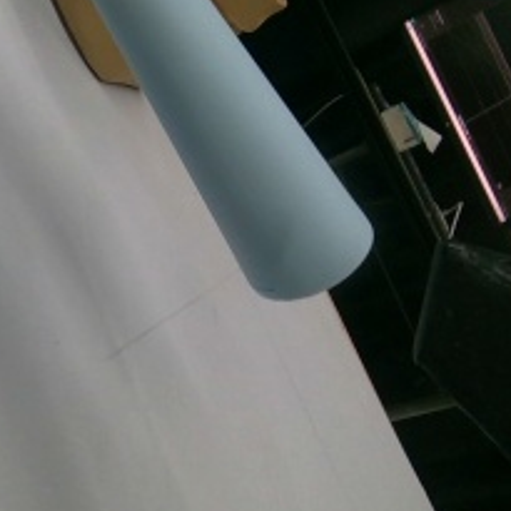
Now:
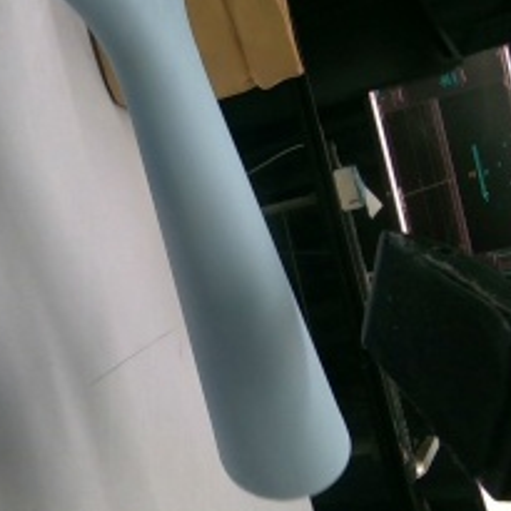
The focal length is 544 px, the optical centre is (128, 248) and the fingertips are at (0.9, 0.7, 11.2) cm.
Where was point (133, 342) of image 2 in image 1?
[177, 296]
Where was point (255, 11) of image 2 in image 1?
out of view
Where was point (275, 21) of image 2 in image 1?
out of view
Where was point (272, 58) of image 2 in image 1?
out of view
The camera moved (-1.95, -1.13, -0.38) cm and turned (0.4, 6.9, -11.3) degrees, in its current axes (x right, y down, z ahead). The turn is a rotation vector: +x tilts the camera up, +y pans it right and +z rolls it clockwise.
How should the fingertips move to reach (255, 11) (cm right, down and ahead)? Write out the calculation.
Match in image 1: out of view, so can't triangulate
Depth by eye ~ 20.1 cm
Right of the camera = (x - centre x) * depth / focal length = (255 - 128) * 20.1 / 544 = 4.7 cm
Down from the camera = (y - centre y) * depth / focal length = (11 - 248) * 20.1 / 544 = -8.8 cm
Offset = (right, down, depth) - fingertips = (4.7, -8.8, 20.1) - (0.9, 0.7, 11.2) = (3.8, -9.5, 8.9) cm
Between the fingers? no
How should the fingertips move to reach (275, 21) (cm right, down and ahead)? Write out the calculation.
Match in image 1: out of view, so can't triangulate
Depth by eye ~ 20.2 cm
Right of the camera = (x - centre x) * depth / focal length = (275 - 128) * 20.2 / 544 = 5.5 cm
Down from the camera = (y - centre y) * depth / focal length = (21 - 248) * 20.2 / 544 = -8.4 cm
Offset = (right, down, depth) - fingertips = (5.5, -8.4, 20.2) - (0.9, 0.7, 11.2) = (4.6, -9.1, 9.0) cm
Between the fingers? no
